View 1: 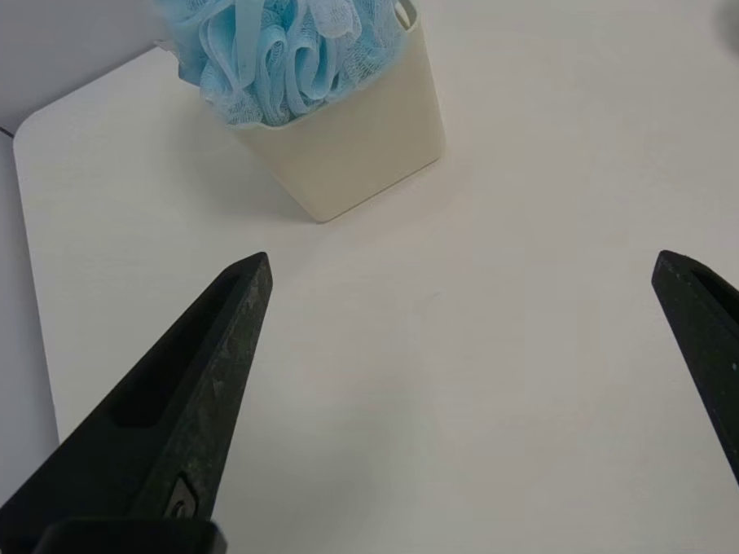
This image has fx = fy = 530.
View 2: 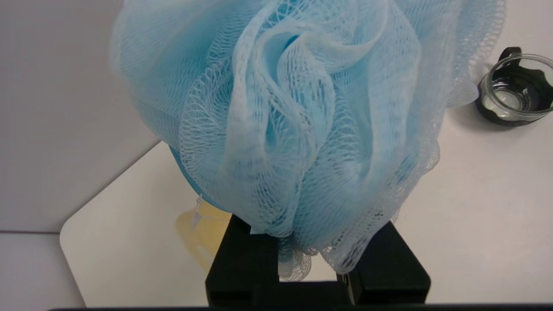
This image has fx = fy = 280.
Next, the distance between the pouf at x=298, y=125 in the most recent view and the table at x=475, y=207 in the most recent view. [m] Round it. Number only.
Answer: 0.35
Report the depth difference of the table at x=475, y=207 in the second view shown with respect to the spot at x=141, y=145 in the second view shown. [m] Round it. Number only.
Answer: -0.11
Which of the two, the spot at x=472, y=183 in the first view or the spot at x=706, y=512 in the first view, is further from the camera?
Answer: spot at x=472, y=183 in the first view
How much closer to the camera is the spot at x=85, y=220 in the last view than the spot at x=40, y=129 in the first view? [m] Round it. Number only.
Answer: 0.08
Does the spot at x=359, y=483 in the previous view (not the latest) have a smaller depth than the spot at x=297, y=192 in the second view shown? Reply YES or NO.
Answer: NO
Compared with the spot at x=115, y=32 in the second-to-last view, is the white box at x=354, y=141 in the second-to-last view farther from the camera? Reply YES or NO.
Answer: NO
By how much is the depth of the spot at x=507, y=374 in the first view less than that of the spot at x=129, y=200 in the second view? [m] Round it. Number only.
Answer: 0.12
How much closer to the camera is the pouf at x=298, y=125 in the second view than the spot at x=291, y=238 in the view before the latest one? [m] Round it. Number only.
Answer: 0.33
